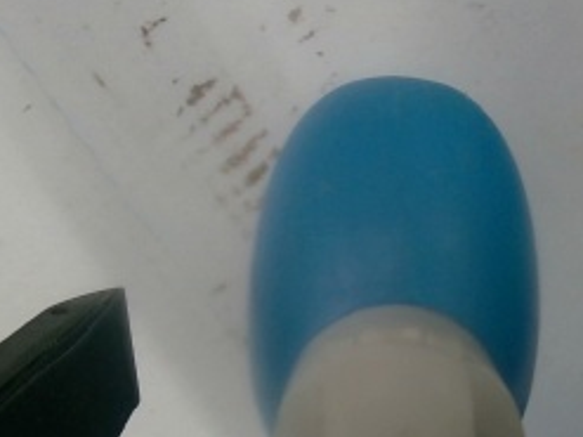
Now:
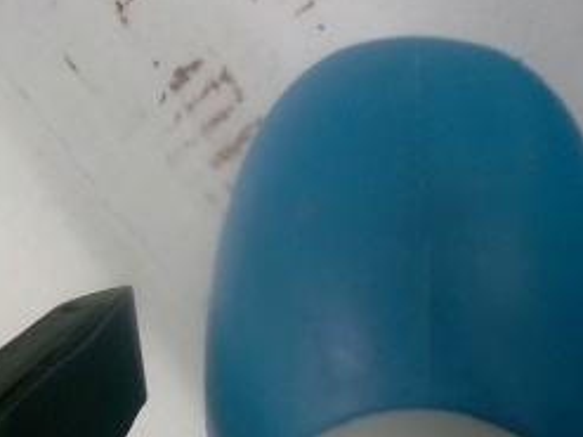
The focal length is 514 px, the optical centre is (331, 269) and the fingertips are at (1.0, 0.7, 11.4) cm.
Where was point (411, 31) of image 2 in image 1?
[396, 63]
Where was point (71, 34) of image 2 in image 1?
[101, 54]
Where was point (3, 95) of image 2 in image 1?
[37, 106]
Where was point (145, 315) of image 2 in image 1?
[147, 310]
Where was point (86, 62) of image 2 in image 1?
[113, 79]
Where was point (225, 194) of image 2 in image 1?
[233, 196]
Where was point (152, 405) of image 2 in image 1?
[144, 407]
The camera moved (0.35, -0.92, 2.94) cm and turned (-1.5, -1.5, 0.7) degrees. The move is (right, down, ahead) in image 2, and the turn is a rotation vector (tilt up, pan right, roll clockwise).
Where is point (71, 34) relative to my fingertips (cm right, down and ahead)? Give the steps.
Same point in image 1: (101, 54)
Lens distortion: small
Without the rotation = (101, 54) rotated by (1.5, 1.5, -0.7) degrees = (112, 43)
Disparity in x = 112 - 71 = 41 px
Pixels from centre = 112 - 331 = -219 px
Depth = (focal length * move right - pixels from centre * move ahead) / disparity = (514 * 0.35 - (-219) * 2.94) / 41 = (179.9 - (-643.86)) / 41 = 823.76 / 41 = 20.1 cm
Right of the camera = (x - centre x) * depth / focal length = (71 - 331) * 20.1 / 514 = -10.2 cm
Down from the camera = (y - centre y) * depth / focal length = (34 - 269) * 20.1 / 514 = -9.2 cm
From the fingertips = (right, down, depth) - fingertips = (-10.2, -9.2, 20.1) - (1.0, 0.7, 11.4) = (-11.2, -9.9, 8.7) cm
Between the fingers? no
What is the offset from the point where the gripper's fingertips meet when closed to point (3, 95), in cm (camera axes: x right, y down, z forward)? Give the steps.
Same point in image 1: (37, 106)
Lens distortion: small
Without the rotation = (37, 106) rotated by (1.5, 1.5, -0.7) degrees = (50, 97)
Disparity in x = 50 - 3 = 47 px
Pixels from centre = 50 - 331 = -281 px
Depth = (focal length * move right - pixels from centre * move ahead) / disparity = (514 * 0.35 - (-281) * 2.94) / 47 = (179.9 - (-826.14)) / 47 = 1006.04 / 47 = 21.4 cm
Right of the camera ~ -13.8 cm
Down from the camera ~ -7.4 cm
From the fingertips = (right, down, depth) - fingertips = (-13.8, -7.4, 21.4) - (1.0, 0.7, 11.4) = (-14.8, -8.1, 10.0) cm
Between the fingers? no
